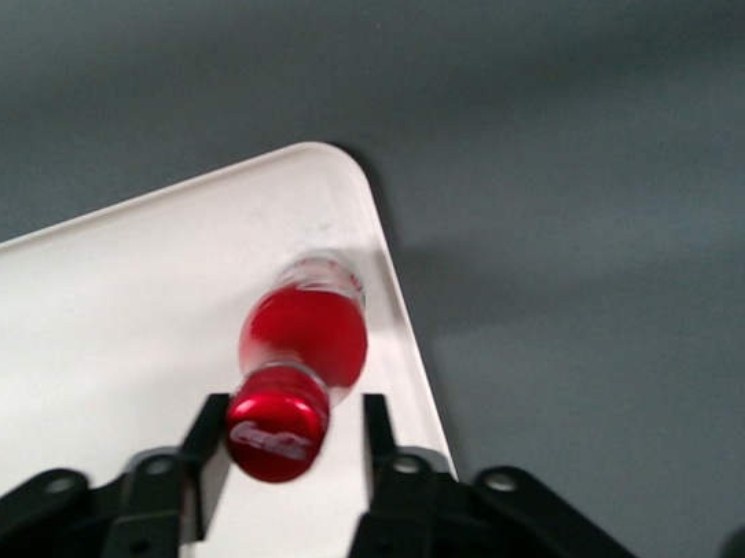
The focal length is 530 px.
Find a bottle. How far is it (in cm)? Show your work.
Pixel: (303, 336)
Edges: (241, 337), (346, 393)
Size in the image = √((346 - 241)² + (393 - 337)²) = 119 px
Physical size ≈ 4.4 cm
Distance from the camera = focal length · physical size / size in the image = 530 · 4.4 / 119 = 19.6 cm
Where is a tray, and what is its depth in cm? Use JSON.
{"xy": [70, 344], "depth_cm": 33.9}
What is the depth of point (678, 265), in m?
0.293
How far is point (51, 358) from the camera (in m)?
0.342
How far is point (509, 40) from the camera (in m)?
0.288
